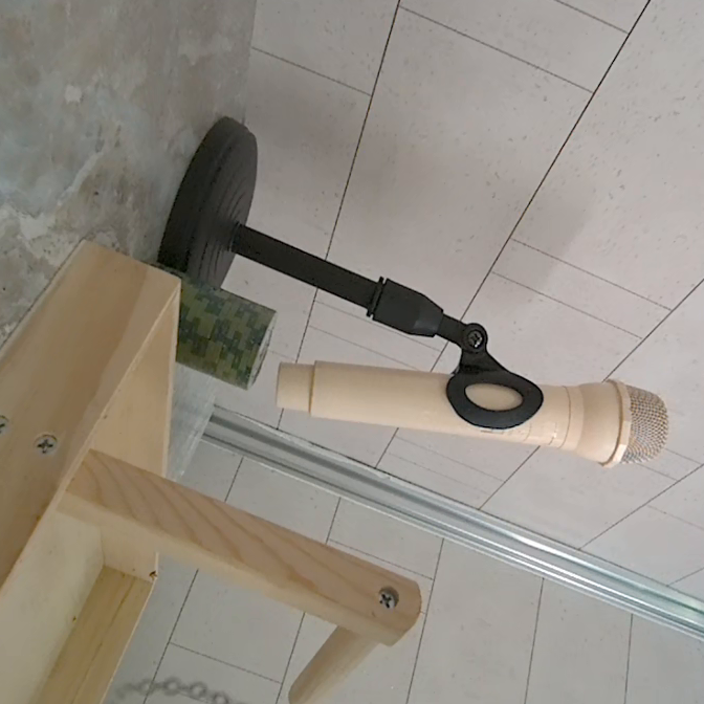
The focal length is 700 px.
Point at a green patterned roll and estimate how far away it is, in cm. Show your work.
Location: (225, 335)
Edge pixels: (205, 373), (232, 294)
Size in the image = √((232 - 205)² + (373 - 294)²) = 83 px
Physical size ≈ 3.6 cm
Distance from the camera = focal length · physical size / size in the image = 700 · 3.6 / 83 = 30.4 cm
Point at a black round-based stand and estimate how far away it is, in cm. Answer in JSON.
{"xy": [210, 204], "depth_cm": 34.2}
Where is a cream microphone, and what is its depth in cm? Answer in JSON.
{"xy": [383, 397], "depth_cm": 39.0}
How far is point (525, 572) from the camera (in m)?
0.835
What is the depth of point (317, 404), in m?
0.390
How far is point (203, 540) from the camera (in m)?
0.213
